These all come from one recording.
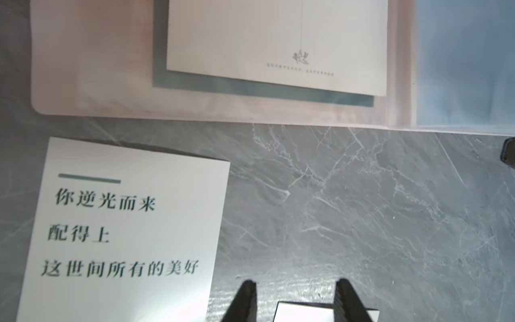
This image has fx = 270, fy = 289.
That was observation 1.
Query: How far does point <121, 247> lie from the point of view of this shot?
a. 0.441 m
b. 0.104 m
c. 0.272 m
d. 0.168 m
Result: d.
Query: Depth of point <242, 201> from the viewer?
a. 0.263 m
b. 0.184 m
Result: b.
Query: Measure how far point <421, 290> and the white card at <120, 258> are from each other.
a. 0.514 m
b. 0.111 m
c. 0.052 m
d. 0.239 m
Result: d.
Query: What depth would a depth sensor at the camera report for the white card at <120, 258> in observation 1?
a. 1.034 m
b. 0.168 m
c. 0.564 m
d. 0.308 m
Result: b.
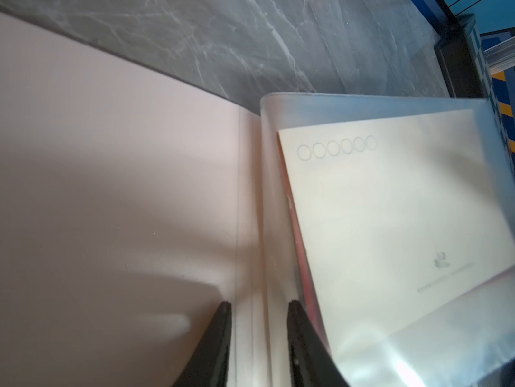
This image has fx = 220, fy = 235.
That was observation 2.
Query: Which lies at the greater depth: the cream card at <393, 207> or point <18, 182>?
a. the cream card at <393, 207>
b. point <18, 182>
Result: a.
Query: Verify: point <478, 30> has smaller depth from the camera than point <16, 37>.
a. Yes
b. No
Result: b.
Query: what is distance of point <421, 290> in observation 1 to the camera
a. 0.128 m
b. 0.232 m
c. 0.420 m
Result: b.
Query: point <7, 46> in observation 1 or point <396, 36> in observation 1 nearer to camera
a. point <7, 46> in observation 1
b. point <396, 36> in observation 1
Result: a.
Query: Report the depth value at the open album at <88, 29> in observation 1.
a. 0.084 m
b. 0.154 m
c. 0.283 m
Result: b.
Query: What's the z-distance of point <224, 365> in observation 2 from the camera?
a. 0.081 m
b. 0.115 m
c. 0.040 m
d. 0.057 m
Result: a.
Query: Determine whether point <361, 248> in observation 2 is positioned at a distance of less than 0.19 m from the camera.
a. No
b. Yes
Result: b.
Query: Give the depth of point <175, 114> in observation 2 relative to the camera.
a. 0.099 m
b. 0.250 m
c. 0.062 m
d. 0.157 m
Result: a.
